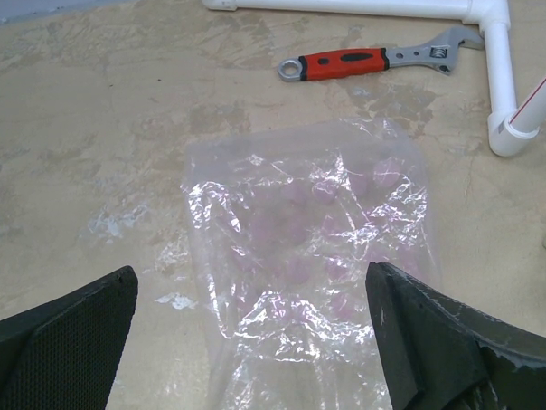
From where the camera sits, does pixel (43, 133) lie nearer than pixel (526, 300)? Nope
Is the distance from the camera to pixel (237, 21) smaller than the distance from the camera to pixel (301, 397)? Nope
At what distance from the camera does pixel (402, 104) appear? [centimetres] 45.8
Is the distance from the camera to pixel (355, 376) smaller than the distance from the camera to pixel (174, 114)? Yep
How far is it from pixel (355, 376) over to pixel (526, 300)? [centimetres] 18.1
